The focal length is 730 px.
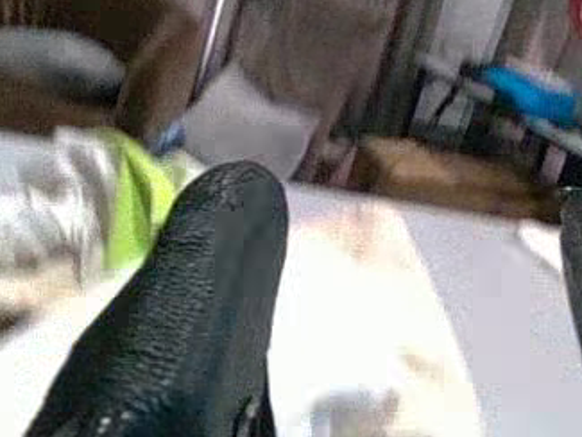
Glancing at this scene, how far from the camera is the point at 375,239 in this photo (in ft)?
1.935

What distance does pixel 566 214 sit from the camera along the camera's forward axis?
9.7cm

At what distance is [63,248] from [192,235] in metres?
0.360

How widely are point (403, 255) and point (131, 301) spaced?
1.688ft

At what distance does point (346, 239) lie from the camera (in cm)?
58.7

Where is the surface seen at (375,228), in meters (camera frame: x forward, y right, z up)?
(0.602, 0.070, -0.008)

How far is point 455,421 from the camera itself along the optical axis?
332 mm

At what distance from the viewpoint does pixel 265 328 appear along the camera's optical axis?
0.290ft

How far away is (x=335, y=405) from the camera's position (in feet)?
0.958

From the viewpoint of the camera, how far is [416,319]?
1.568 feet

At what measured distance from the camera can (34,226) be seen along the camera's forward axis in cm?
42.0

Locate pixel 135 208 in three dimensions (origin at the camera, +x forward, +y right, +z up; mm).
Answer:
(400, -83, 6)

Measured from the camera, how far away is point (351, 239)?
0.587 metres

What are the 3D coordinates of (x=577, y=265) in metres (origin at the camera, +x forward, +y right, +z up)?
(0.091, 0.037, -0.006)
